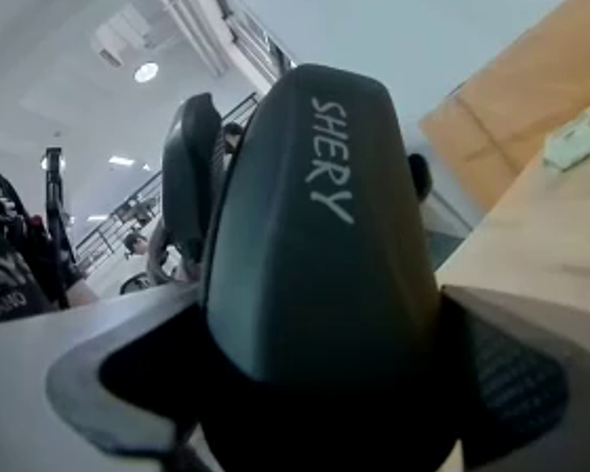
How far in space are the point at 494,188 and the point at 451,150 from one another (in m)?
0.244

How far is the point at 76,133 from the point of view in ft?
14.172

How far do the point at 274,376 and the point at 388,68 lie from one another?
154.9 centimetres

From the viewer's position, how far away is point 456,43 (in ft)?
2.697

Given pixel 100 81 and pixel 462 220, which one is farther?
pixel 100 81

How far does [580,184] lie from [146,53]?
5391 mm

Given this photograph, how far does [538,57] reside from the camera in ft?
1.827

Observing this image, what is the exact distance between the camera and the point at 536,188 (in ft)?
1.910

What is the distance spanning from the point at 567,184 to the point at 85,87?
564.5 centimetres

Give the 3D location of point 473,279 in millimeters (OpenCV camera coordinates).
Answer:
(332, 98, 570)

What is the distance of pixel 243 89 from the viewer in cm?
528.5

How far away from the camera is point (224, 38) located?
477.5 cm

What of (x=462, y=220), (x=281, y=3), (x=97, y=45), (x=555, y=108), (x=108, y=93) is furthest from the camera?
(x=108, y=93)

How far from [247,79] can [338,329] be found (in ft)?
19.354

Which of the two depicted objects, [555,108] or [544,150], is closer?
[544,150]

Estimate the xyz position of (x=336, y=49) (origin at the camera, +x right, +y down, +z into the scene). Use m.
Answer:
(0.232, -1.078, 1.615)

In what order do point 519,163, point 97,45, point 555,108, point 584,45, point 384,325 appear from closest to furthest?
point 384,325 → point 584,45 → point 555,108 → point 519,163 → point 97,45

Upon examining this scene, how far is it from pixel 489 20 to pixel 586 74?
32.3 cm

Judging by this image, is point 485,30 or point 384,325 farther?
point 485,30

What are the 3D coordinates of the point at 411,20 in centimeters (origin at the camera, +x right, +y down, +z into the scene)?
(42.5, -75.9, 90.6)

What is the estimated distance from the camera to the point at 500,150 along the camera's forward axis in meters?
0.957

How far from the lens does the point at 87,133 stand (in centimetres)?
434.6

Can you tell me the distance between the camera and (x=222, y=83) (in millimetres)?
5172
